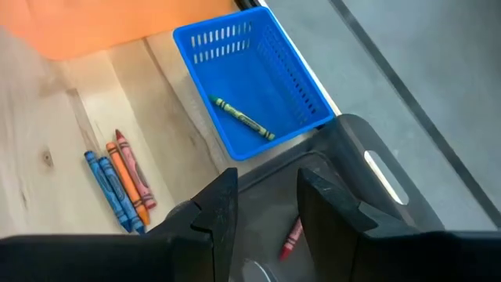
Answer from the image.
- Once the picture is rotated 180 degrees, which would have the larger top-origin y pixel value, the orange crayon @ (x=112, y=148) or the red crayon @ (x=294, y=234)?
= the orange crayon
- If only the right half of the picture were kept, would the blue crayon @ (x=89, y=153) be cropped out?
= yes
- After rotating this photo by 360 degrees, is the green crayon @ (x=218, y=101) to the right or left of the blue crayon @ (x=89, y=153)?
= right
- Scrolling through this picture from its lower end, which of the red crayon @ (x=294, y=234) or the green crayon @ (x=218, y=101) do you come across first?
= the red crayon
- Is it false or true that the orange crayon @ (x=112, y=148) lies on the side of the red crayon @ (x=294, y=234) opposite the right?
= true
